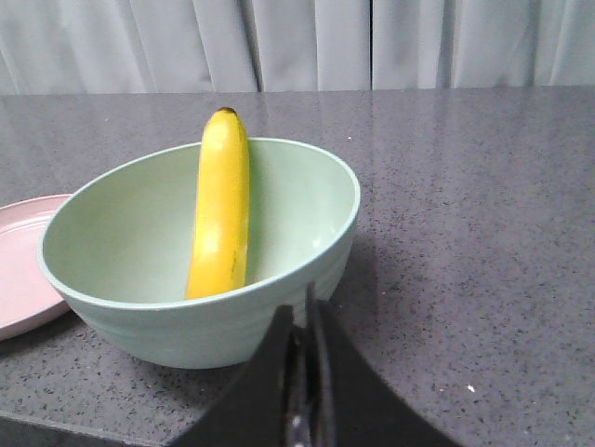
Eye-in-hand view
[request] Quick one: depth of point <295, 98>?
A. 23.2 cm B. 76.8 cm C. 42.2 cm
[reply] B.
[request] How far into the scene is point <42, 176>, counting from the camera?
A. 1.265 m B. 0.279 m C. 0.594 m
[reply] C.
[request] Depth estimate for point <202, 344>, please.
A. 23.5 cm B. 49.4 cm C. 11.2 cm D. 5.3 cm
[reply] A.
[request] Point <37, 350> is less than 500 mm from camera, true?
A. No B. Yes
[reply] B.
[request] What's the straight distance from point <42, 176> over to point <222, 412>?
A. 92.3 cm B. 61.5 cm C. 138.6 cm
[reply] B.
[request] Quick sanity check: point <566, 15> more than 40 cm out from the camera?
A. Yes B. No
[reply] A.
